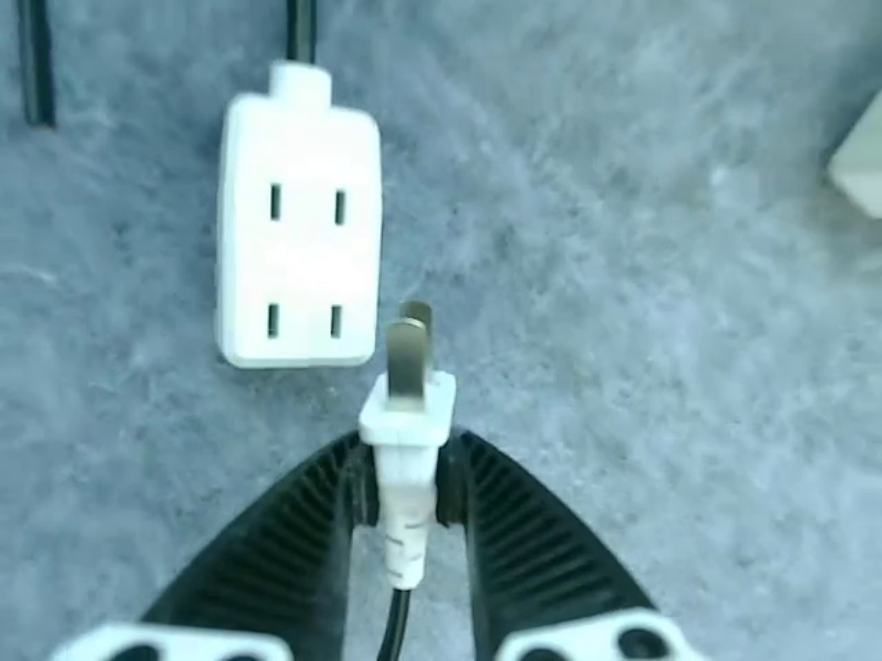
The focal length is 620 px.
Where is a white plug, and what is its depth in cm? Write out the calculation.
Position in the image: (301, 179)
Edge pixels: (297, 364), (301, 63)
Span in pixels = sqrt((301 - 297)^2 + (364 - 63)^2) = 301 px
True span ≈ 5.5 cm
Distance from the camera = focal length * true span / span in pixels = 620 * 5.5 / 301 = 11.3 cm
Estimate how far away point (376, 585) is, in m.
0.151
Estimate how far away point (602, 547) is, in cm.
9.1
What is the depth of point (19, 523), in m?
0.136
